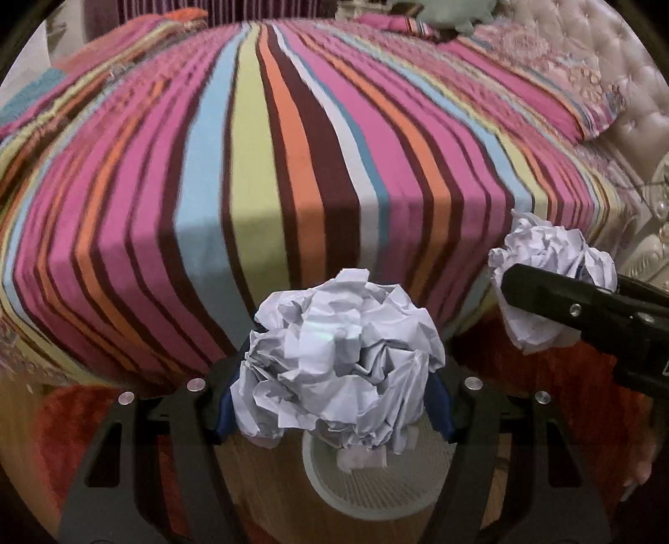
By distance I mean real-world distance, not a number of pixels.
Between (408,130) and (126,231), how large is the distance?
23.0 centimetres

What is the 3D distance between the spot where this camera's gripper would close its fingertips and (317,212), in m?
0.074

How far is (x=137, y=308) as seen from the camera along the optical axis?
0.154 meters

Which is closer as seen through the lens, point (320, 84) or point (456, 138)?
point (456, 138)

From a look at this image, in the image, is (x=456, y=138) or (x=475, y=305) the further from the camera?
(x=475, y=305)

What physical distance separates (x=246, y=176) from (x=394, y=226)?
10.2 centimetres

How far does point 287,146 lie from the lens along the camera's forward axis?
0.541 feet

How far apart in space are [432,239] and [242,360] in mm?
154

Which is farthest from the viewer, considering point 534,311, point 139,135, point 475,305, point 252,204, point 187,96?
point 475,305

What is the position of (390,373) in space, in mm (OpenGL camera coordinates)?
(18, -32, -76)

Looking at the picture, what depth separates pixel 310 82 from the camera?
0.228 m

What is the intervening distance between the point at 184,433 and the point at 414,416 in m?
0.071

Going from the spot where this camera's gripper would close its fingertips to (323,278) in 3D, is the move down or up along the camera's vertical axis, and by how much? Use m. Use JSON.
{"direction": "up", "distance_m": 0.031}

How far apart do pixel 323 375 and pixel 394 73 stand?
0.394 meters

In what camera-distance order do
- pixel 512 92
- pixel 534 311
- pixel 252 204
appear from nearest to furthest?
pixel 534 311 < pixel 252 204 < pixel 512 92

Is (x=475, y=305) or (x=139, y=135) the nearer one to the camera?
(x=139, y=135)

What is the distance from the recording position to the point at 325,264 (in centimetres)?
17.2

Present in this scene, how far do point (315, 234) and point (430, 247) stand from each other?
8.9 cm

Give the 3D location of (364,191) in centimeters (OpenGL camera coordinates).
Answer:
(2.0, 5.2, -15.8)

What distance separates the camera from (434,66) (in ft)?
1.246

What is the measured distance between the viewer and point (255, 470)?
1.376 feet

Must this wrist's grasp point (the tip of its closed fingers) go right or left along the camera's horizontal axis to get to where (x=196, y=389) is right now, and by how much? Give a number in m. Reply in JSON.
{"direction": "left", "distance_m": 0.042}

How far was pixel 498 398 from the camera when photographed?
59 mm

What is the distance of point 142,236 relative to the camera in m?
0.128

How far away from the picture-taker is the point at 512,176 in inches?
7.68

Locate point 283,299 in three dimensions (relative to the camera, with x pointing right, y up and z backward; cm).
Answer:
(-1.9, -1.1, -9.7)

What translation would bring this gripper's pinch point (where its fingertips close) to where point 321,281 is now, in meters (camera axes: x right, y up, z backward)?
(-0.009, 0.028, -0.052)
